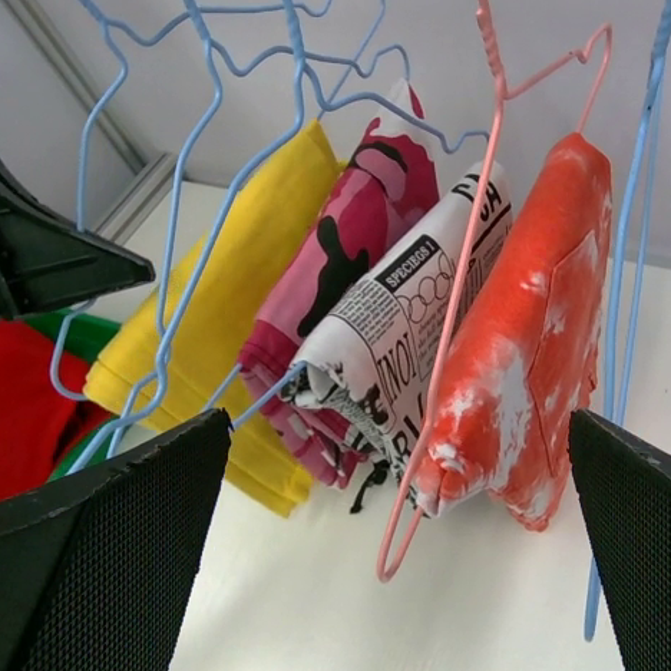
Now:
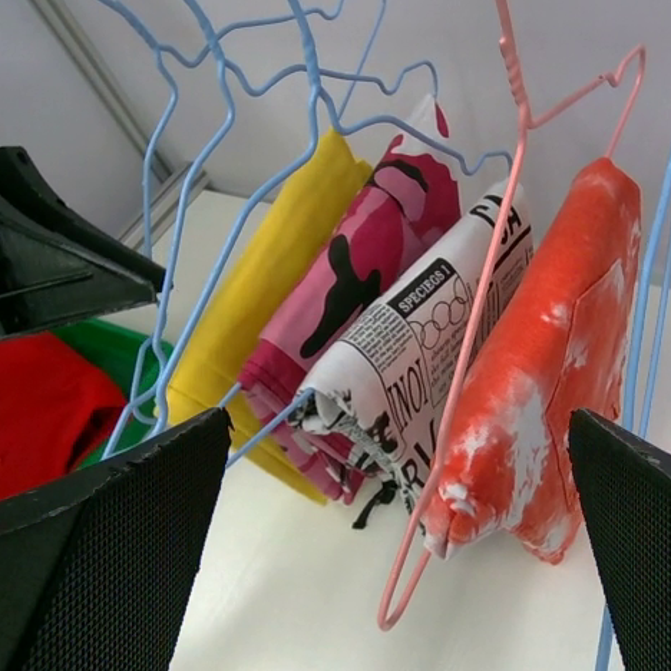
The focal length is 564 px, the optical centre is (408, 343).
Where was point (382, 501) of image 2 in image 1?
[374, 482]
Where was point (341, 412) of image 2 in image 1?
[334, 384]
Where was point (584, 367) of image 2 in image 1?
[562, 333]
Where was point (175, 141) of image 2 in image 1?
[148, 132]
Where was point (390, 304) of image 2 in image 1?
[378, 279]
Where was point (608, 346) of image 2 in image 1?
[585, 314]
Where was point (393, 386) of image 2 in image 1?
[383, 359]
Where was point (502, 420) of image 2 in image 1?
[487, 383]
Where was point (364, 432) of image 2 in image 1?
[356, 404]
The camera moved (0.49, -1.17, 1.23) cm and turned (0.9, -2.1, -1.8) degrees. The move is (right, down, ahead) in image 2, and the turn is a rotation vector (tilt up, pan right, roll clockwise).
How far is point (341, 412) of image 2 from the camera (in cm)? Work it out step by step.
Same point in image 1: (334, 384)
Lens distortion: small
Corrected for the turn = (334, 384) rotated by (-0.9, 2.1, 1.8) degrees = (353, 391)
Shift in y = 391 - 412 = -21 px
Pixels from centre = 391 - 343 = 48 px
Depth = (focal length * move down - pixels from centre * move ahead) / shift = (564 * (-1.17) - 48 * 1.23) / (-21) = (-659.88 - 59.04) / (-21) = -718.92 / (-21) = 34.2 cm
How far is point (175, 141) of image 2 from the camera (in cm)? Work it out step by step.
Same point in image 1: (148, 132)
Lens distortion: small
Corrected for the turn = (148, 132) rotated by (-0.9, 2.1, 1.8) degrees = (180, 138)
Shift in x = 180 - 175 = 5 px, too small to triangulate
Depth ≈ 93.9 cm
